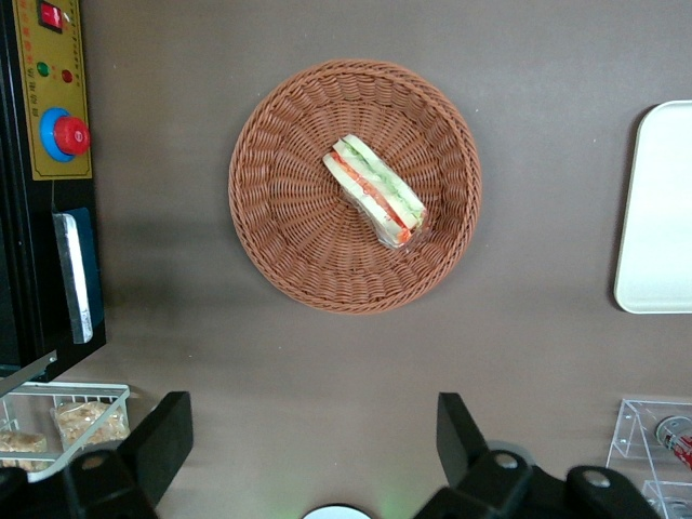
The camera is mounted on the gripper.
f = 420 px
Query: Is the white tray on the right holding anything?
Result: No, the white tray is empty.
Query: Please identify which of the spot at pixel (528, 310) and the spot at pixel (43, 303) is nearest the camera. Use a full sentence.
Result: Between the spot at pixel (528, 310) and the spot at pixel (43, 303), the lens is nearest to the spot at pixel (43, 303).
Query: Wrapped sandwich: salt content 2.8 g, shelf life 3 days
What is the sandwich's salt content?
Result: 2.8 g
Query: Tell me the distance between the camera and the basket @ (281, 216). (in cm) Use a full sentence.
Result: Seen from the camera, the basket @ (281, 216) lies at a depth of 54.0 cm.
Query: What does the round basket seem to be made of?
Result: Woven wicker
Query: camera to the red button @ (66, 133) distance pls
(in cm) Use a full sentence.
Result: From where the picture was taken, the red button @ (66, 133) is about 46.0 cm away.
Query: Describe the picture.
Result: A robot gripper's view of a grey surface with a sandwich in a round woven basket, a white tray, a black appliance with a yellow control panel, a white wire rack with wrapped food, and a clear rack holding a can.
